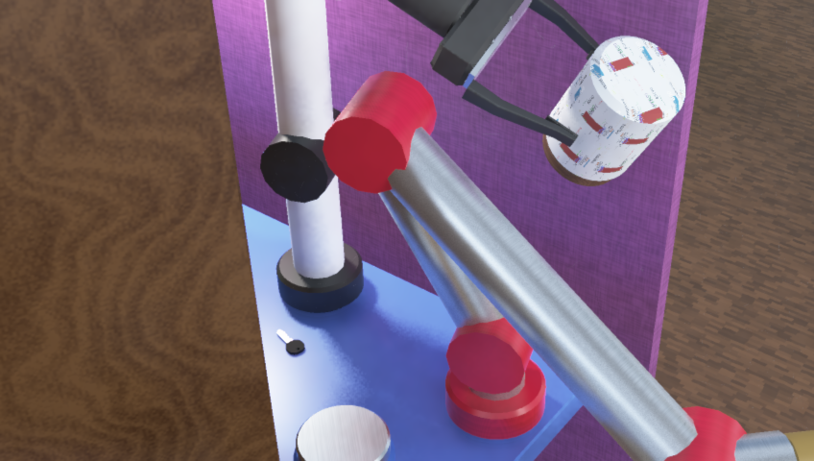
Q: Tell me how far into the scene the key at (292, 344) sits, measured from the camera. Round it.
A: about 114 centimetres
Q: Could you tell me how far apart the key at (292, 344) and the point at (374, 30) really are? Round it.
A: about 36 centimetres
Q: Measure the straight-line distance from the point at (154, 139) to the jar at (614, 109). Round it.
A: about 42 centimetres
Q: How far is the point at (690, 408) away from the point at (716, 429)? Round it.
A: about 3 centimetres
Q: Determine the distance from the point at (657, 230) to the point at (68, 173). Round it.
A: about 65 centimetres
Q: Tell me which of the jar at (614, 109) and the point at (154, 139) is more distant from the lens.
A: the jar at (614, 109)
